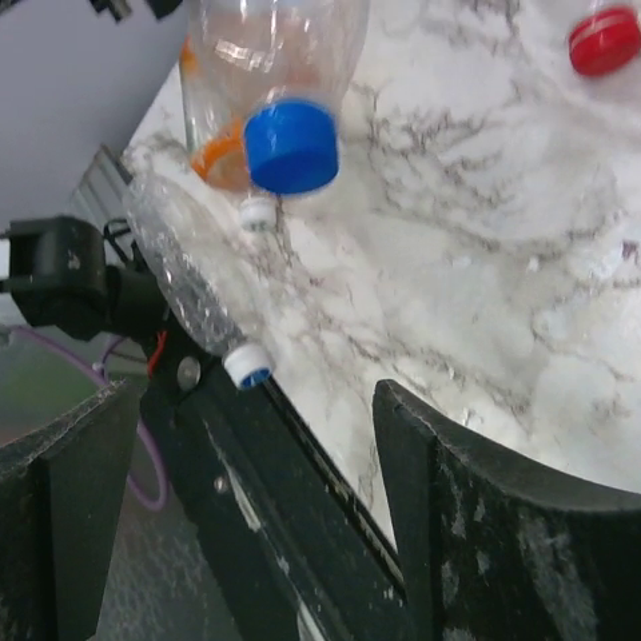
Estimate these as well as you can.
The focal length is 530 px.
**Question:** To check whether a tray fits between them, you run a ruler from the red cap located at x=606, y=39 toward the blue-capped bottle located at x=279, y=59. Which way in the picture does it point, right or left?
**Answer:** left

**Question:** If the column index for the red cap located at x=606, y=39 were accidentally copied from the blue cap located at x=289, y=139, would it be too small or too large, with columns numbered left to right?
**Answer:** too small

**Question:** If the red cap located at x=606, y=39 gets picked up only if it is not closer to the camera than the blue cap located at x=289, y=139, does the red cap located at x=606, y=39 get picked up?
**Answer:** yes

